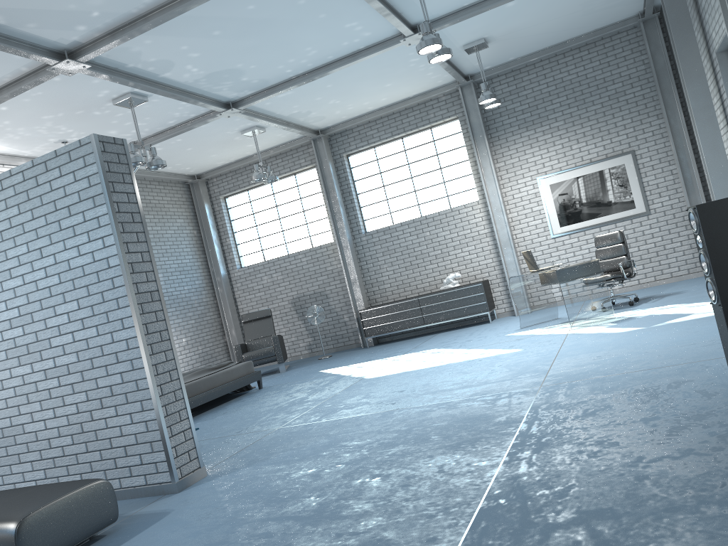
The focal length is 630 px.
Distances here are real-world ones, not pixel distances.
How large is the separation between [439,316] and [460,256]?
1134 millimetres

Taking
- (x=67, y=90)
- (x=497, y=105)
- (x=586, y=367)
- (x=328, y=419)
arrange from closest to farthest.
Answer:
(x=586, y=367) → (x=328, y=419) → (x=67, y=90) → (x=497, y=105)

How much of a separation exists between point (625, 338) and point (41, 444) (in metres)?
5.02

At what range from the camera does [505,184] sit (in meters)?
10.4

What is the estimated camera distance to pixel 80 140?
434 cm

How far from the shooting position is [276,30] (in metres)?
6.90

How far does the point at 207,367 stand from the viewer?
8509 millimetres

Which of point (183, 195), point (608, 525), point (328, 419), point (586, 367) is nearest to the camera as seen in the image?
point (608, 525)

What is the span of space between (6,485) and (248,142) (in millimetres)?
7364

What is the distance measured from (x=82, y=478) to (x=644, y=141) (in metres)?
8.80

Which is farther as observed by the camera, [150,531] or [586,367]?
[586,367]

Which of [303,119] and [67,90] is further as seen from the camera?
[303,119]

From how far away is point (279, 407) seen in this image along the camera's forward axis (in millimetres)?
6828

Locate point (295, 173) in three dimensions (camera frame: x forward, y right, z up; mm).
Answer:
(12084, -1315, 1914)

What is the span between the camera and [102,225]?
432cm

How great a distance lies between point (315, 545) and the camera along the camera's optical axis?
9.01ft

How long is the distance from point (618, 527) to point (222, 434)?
14.7 ft

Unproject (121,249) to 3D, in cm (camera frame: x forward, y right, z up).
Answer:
(427, -165, 16)

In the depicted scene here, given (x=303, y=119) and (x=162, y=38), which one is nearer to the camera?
(x=162, y=38)

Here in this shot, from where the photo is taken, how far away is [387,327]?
10.9 meters

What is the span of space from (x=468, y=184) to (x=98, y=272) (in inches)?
300

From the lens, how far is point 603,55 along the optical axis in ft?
31.9

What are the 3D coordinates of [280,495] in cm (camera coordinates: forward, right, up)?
(361, -48, -127)
